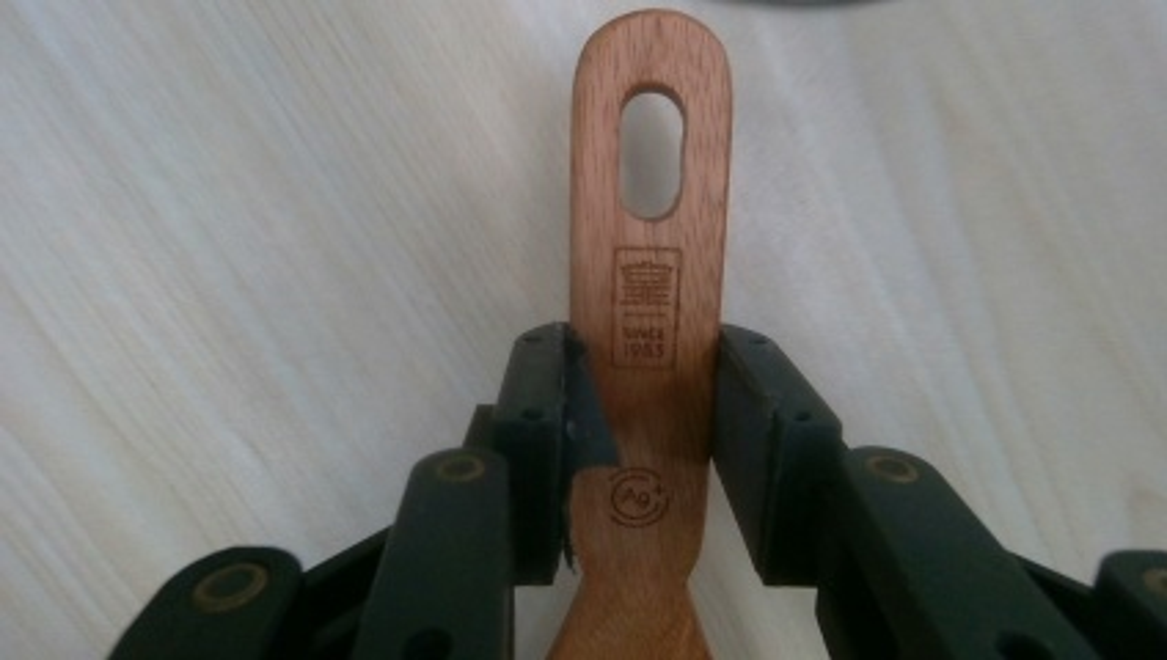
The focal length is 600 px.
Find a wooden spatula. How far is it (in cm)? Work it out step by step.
Position in the image: (645, 262)
Opposite edges: (578, 333), (715, 338)
Span in the image = √((715 − 578)² + (338 − 333)²) = 137 px
Physical span ≈ 2.0 cm
Depth = focal length × physical span / span in the image = 600 × 2.0 / 137 = 8.8 cm
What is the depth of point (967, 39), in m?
0.12
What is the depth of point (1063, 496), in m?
0.14
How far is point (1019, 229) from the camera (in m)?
0.13
